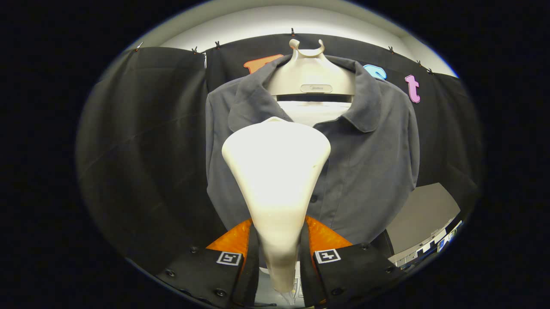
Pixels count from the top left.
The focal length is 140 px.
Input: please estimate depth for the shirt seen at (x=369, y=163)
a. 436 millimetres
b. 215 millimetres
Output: b. 215 millimetres
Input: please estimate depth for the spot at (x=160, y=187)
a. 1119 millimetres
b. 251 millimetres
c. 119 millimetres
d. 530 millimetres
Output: d. 530 millimetres
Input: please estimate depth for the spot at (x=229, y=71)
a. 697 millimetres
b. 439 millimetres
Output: a. 697 millimetres
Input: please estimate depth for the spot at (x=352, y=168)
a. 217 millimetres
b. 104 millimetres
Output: a. 217 millimetres
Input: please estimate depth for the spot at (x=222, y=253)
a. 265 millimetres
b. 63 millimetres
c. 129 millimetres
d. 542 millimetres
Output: b. 63 millimetres
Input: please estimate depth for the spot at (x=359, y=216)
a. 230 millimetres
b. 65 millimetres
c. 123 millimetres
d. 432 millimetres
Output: a. 230 millimetres
